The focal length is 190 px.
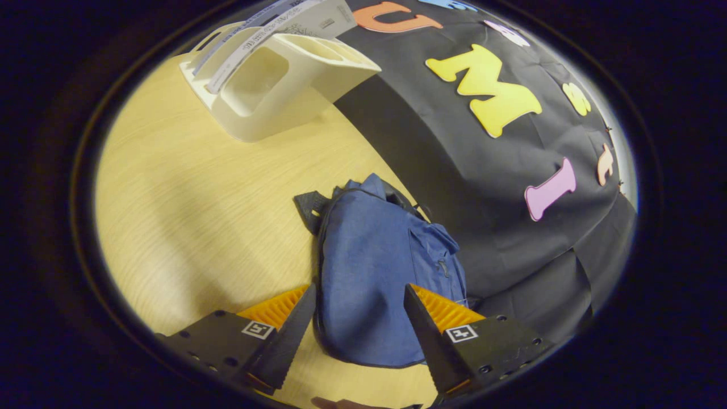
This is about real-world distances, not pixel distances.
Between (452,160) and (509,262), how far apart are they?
55.4 centimetres

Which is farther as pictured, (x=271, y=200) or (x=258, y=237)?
(x=271, y=200)

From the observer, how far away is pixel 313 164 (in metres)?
0.27

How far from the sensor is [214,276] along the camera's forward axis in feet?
0.33

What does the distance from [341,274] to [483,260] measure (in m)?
0.73

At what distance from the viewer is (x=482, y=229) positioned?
0.59 m

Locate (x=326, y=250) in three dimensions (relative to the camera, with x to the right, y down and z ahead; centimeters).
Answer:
(-3.2, 3.1, 17.2)

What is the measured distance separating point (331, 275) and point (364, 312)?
1.96 inches

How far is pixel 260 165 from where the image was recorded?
18.3cm

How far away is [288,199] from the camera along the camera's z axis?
0.651ft

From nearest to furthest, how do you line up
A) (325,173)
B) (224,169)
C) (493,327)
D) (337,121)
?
(493,327), (224,169), (325,173), (337,121)

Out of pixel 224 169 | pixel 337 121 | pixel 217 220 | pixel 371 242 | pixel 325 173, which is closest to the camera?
pixel 217 220

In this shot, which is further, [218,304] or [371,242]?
[371,242]

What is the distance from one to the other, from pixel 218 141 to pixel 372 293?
0.25 m

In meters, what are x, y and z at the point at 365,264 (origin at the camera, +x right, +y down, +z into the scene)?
(0.005, 0.049, 0.184)

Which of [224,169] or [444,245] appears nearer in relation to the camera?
[224,169]

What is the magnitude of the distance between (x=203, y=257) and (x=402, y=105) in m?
0.62

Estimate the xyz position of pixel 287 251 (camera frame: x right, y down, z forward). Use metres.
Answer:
(-0.070, 0.033, 0.168)

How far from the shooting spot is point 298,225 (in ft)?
0.64

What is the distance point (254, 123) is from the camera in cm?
15.3

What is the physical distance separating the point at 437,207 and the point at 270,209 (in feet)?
1.90

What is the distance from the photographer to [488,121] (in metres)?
0.40

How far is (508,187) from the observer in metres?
0.47
